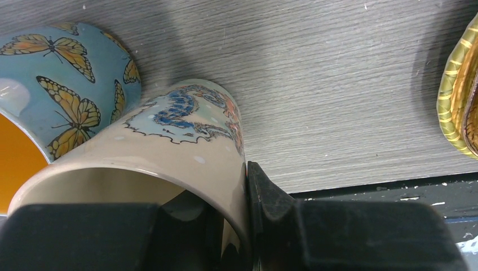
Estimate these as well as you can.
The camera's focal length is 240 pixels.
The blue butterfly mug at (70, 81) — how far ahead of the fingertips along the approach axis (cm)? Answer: Something like 2.4 cm.
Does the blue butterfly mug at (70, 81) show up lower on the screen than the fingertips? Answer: No.
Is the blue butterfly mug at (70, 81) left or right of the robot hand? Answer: From what I can see, left.
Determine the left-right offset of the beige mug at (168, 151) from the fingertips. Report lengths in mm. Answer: 22 mm to the left, approximately.
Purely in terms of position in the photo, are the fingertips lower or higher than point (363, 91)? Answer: The fingertips are lower in the photo.
